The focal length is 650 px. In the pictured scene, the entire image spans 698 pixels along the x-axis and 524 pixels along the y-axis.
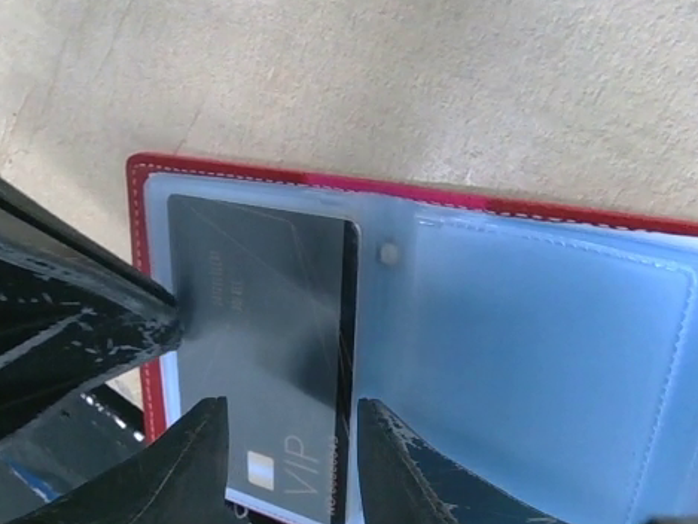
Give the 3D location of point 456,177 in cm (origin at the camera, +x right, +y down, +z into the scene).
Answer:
(2.2, -1.7, 13.8)

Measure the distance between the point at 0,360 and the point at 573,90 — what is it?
0.389 feet

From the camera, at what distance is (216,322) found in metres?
0.17

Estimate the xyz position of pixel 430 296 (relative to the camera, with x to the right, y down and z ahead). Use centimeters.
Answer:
(1.7, 0.8, 14.0)

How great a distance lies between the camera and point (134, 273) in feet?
0.49

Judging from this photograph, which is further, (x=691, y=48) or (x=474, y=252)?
(x=474, y=252)

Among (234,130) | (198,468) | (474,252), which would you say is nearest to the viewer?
(198,468)

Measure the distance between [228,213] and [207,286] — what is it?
0.02 meters

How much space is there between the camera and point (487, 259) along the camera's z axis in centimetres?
13.3

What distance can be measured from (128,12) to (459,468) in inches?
5.45

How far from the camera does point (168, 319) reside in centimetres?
15.6

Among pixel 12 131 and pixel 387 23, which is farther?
pixel 12 131

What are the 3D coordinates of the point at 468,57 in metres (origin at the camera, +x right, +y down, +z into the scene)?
(0.023, -0.040, 0.131)

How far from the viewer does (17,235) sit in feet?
0.35

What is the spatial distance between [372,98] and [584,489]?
0.309ft

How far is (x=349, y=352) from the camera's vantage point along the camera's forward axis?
15.5 centimetres

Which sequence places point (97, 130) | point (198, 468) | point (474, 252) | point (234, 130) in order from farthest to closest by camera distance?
point (97, 130) > point (234, 130) > point (474, 252) > point (198, 468)

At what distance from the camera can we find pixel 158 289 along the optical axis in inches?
6.16

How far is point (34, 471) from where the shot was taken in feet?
0.81

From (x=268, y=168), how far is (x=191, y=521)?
0.09 meters

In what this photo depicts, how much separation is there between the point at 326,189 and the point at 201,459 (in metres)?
0.07

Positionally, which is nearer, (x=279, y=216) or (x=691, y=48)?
(x=691, y=48)

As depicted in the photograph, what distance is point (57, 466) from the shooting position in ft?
0.78
